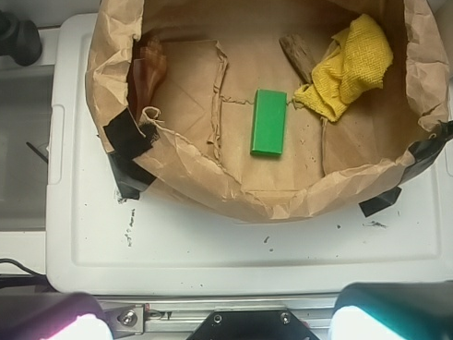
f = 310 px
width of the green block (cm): 3.0
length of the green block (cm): 6.2
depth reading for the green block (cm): 28.3
